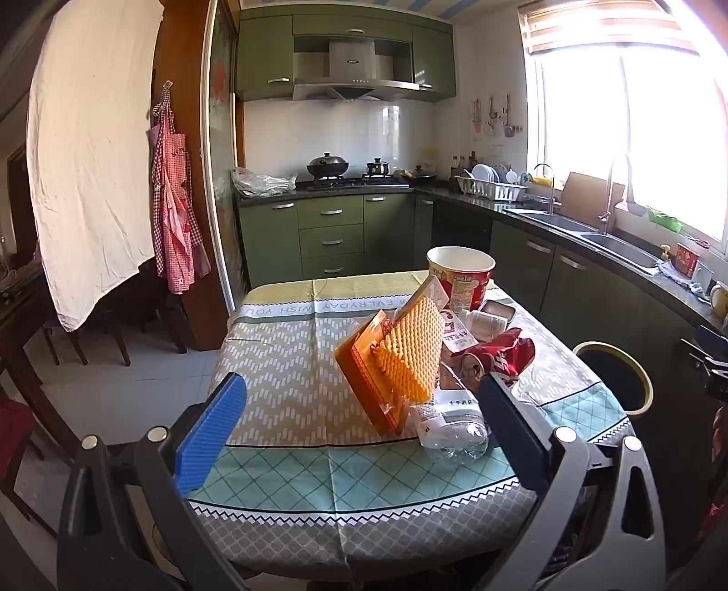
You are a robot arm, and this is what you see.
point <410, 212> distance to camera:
80.1 in.
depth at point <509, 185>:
57.2 in.
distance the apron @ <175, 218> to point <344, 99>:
65.9 in.
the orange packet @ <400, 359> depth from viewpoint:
10.8 in.
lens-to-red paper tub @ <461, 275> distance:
17.8 in.
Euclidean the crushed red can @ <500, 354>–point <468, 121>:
89.8 in.
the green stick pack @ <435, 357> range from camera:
No green stick pack visible.
